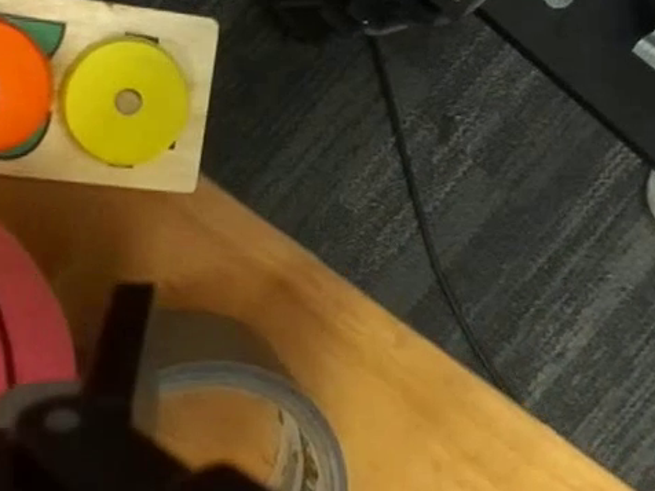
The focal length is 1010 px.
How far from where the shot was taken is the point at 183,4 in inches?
46.57

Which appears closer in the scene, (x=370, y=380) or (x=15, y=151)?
(x=15, y=151)

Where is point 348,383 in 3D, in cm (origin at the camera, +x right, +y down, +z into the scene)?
(0.7, 4.7, 35.2)

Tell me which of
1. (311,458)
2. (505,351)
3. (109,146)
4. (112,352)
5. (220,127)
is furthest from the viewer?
(505,351)

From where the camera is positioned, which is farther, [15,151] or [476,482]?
[476,482]

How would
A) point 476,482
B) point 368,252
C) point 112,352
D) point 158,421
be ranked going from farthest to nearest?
1. point 368,252
2. point 476,482
3. point 158,421
4. point 112,352

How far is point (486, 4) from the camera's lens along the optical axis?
0.481 m

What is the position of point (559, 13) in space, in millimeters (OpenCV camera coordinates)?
(111, -113, 493)

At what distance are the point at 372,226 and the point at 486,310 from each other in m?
0.216

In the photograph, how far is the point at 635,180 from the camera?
1.453 m

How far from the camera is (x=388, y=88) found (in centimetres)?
130.0

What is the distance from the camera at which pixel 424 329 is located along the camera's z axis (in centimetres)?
140.9

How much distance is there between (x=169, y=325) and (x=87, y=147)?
0.204 ft

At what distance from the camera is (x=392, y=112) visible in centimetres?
131.0

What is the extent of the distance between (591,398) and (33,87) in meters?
1.367

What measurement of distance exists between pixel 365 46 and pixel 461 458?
3.147 feet

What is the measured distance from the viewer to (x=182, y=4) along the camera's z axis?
1.183 metres

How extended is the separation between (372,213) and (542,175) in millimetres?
249

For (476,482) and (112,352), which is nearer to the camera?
(112,352)

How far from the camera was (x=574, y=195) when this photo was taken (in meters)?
1.429

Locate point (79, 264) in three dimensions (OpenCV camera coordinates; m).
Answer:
(-0.078, 0.006, 0.312)

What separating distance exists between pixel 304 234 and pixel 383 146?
6.04 inches

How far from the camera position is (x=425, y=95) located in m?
1.319
